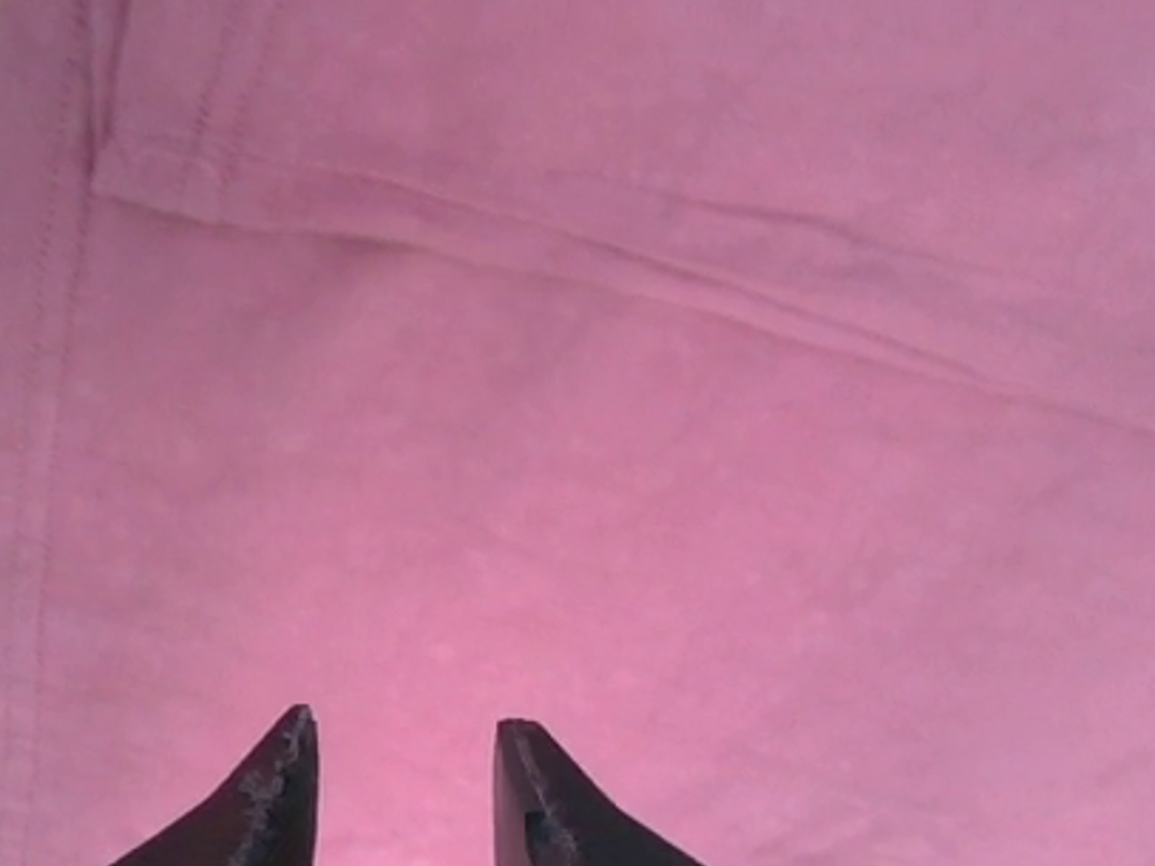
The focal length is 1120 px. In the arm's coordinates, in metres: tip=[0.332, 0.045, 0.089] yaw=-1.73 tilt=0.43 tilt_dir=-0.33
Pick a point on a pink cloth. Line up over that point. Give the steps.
Pink cloth: at (753, 347)
Where the gripper would land: (383, 518)
Gap right in the picture ≈ 0.068 m
Gap up in the picture ≈ 0.034 m
Picture right, in the arm's axes = (cos(yaw), sin(yaw)) = (cos(-1.73), sin(-1.73)) = (-0.159, -0.987)
Picture up, in the arm's axes = (-sin(yaw), cos(yaw)) = (0.987, -0.159)
Move = gap right · picture right + gap up · picture up = 0.068 · (-0.159, -0.987) + 0.034 · (0.987, -0.159) = (0.023, -0.073) m
New position = tip + move = (0.332, 0.045) + (0.023, -0.073) = (0.355, -0.028) m
Length of the move = √(0.023² + (-0.073)²) = 0.077 m
Lined up already (within 0.02 m)? 0.077 ≥ 0.02, so no
